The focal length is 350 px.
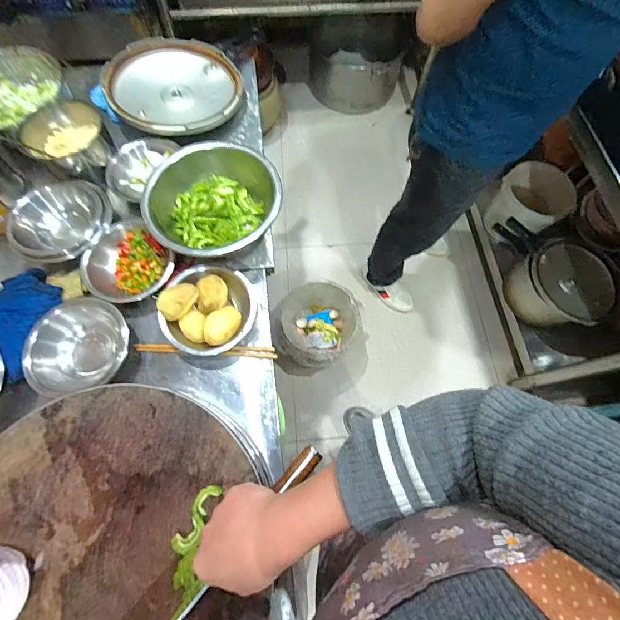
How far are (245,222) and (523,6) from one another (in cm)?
58.0

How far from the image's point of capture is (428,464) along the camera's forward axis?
27.1 cm

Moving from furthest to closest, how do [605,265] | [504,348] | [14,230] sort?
[504,348] → [605,265] → [14,230]

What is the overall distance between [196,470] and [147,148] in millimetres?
583

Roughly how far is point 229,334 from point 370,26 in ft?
5.315

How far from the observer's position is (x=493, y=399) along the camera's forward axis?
10.19 inches

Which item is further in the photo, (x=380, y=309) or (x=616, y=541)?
(x=380, y=309)

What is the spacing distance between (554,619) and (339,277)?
4.520ft

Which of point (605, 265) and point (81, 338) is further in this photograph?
point (605, 265)

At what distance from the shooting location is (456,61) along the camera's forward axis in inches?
24.95

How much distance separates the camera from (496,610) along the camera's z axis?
17.5cm

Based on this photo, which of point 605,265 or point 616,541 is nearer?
point 616,541

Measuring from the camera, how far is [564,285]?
1149 millimetres

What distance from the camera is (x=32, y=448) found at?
464 millimetres

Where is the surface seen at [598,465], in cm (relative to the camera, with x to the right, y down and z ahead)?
(15.4, 8.2, 18.8)

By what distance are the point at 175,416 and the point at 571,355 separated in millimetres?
1390

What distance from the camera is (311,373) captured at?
4.343 ft

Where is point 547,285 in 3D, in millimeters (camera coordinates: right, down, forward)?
(805, -88, 1164)

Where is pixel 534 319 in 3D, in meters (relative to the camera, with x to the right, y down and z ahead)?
(0.794, 0.028, 1.220)

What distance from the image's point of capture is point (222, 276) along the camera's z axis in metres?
0.612

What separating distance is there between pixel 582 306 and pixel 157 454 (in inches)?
50.00

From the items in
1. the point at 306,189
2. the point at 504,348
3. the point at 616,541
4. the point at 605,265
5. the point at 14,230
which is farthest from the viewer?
the point at 306,189

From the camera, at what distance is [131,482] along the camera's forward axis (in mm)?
459
